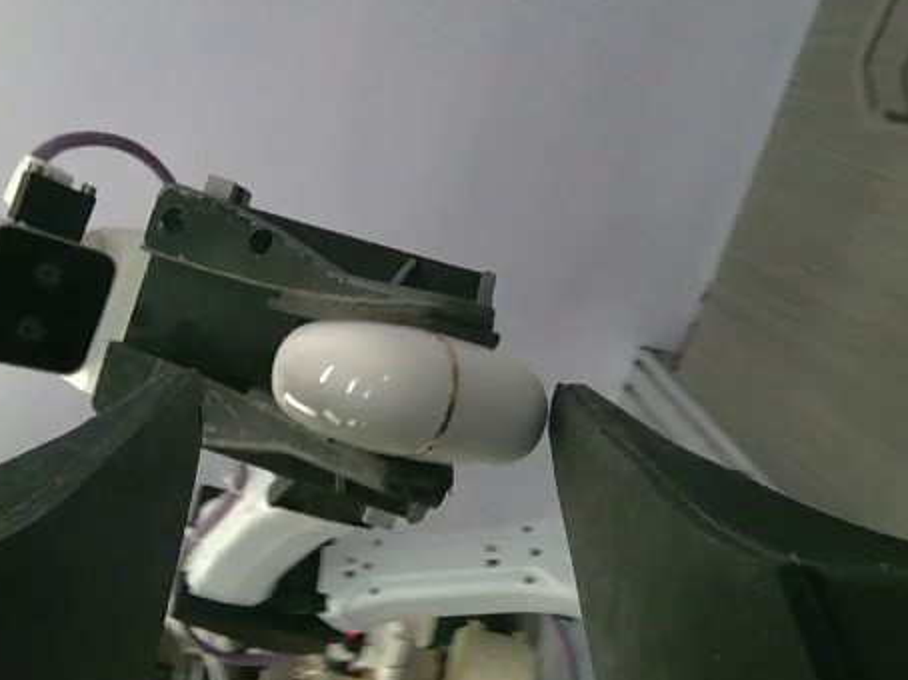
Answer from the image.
Prompt: Tell me how wide the earbud is. I need it in millimeters.
Response: Approximately 22 millimeters.

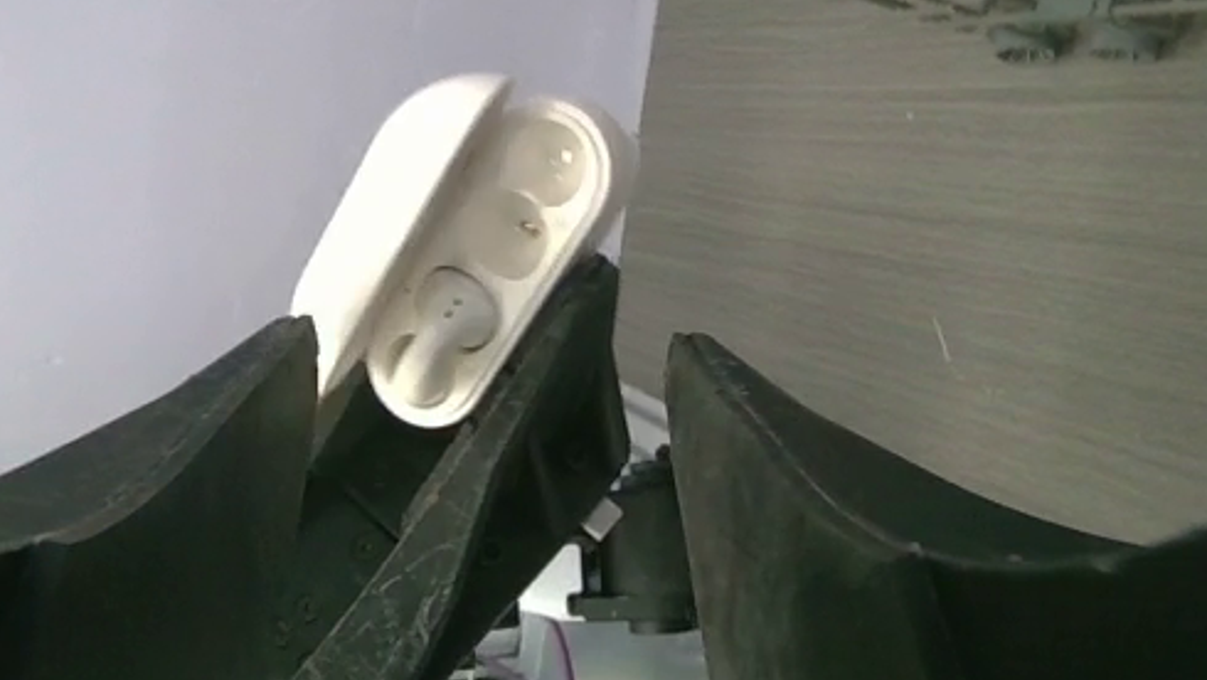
Prompt: Tell me how wide the charging case @ (493, 190) is. I need it in millimeters.
Response: Approximately 39 millimeters.

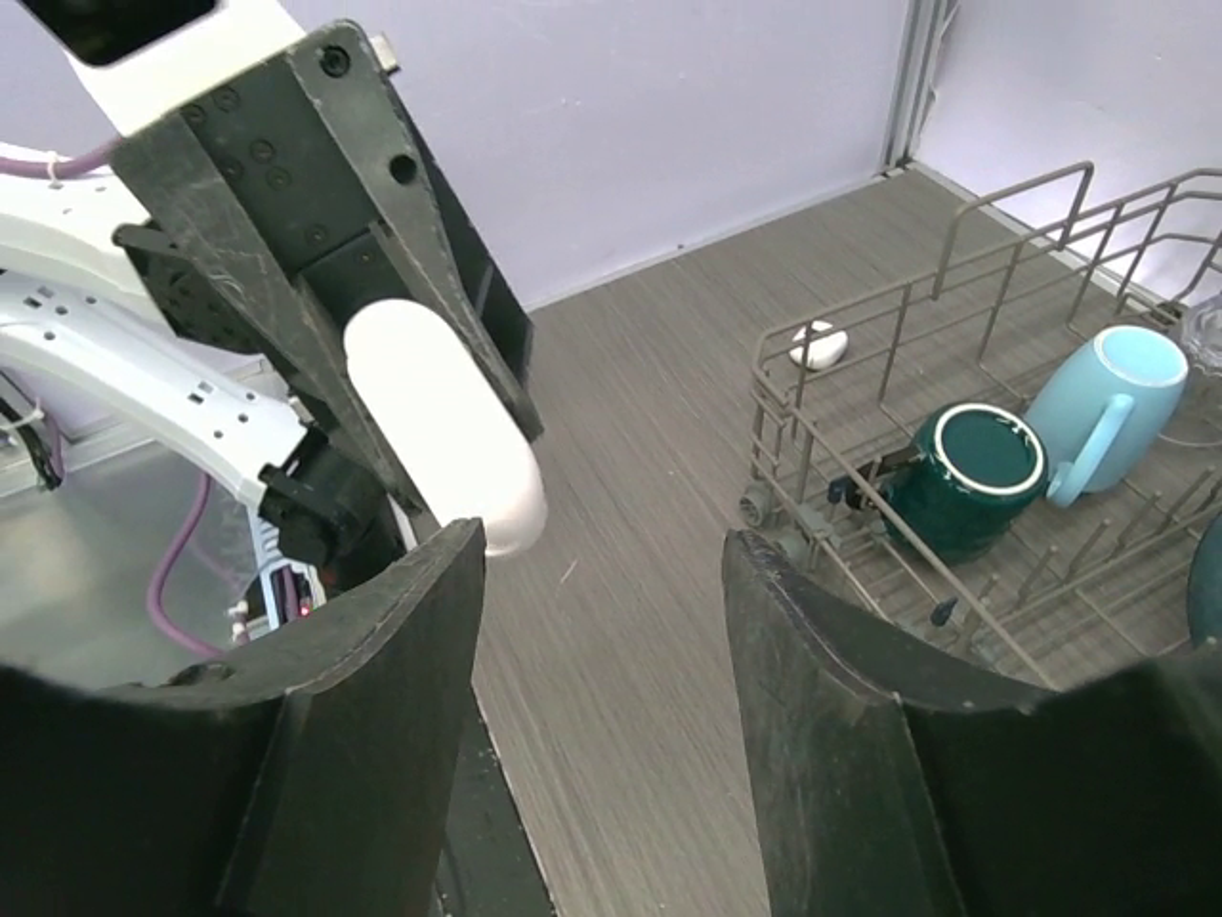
Prompt: Tell me how wide the dark green mug @ (974, 467) is. I need it in millimeters.
Response: Approximately 98 millimeters.

